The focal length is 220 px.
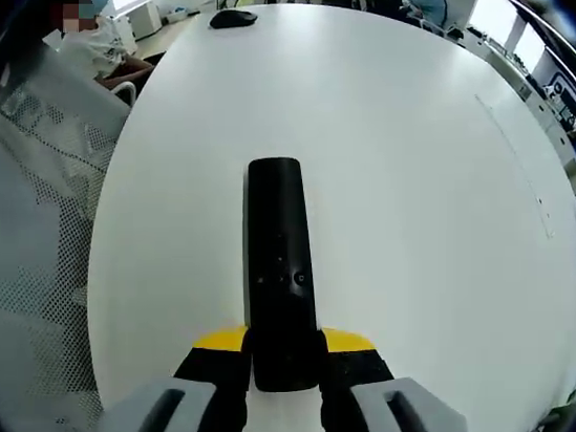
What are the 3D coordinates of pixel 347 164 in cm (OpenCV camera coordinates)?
(4.9, -4.3, 17.3)

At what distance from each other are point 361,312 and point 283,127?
163 millimetres

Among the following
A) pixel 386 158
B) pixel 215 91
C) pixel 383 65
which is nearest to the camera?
pixel 386 158

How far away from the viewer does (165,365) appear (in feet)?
0.35

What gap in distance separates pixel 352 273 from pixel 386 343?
0.06 metres

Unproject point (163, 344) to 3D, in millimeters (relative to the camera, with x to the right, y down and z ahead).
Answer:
(-85, 86, 114)

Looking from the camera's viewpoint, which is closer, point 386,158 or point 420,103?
point 386,158

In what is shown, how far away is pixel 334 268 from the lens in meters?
0.14

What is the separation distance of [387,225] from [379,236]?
12 mm

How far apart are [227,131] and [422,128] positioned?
0.674 feet

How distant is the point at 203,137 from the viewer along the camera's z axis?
18.3cm

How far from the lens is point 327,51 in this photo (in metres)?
0.26

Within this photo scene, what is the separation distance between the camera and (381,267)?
0.457ft

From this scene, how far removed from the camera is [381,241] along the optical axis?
0.15m

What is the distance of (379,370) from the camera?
6.4cm

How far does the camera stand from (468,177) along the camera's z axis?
0.18 metres

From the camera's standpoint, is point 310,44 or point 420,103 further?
point 310,44

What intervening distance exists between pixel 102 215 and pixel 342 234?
0.683 ft

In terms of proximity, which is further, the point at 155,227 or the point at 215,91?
the point at 215,91

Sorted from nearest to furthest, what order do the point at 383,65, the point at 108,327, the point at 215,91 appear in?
the point at 108,327
the point at 215,91
the point at 383,65

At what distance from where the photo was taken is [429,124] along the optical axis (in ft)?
0.67

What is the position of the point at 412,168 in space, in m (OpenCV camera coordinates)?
(0.113, -0.045, 0.175)

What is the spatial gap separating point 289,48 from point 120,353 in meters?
0.41
